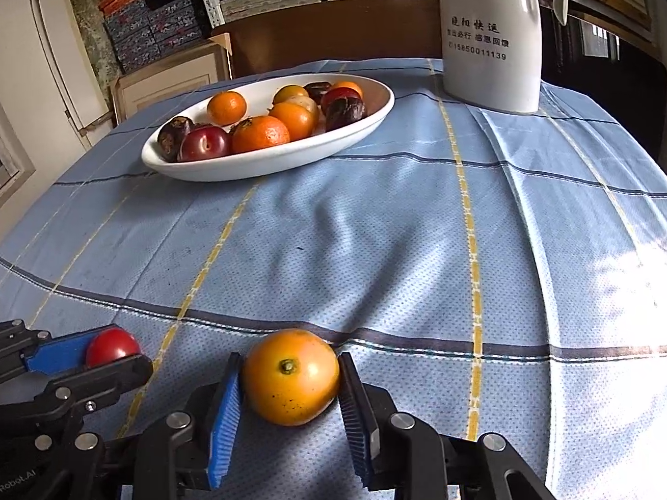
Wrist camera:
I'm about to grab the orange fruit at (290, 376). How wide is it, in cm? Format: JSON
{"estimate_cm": 3.4}
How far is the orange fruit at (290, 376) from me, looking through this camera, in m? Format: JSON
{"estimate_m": 0.098}
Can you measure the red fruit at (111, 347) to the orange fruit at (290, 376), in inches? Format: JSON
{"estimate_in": 3.7}
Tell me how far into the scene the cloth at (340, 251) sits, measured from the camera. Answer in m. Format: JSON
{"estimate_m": 0.173}
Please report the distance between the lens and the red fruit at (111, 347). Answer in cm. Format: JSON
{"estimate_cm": 13.3}
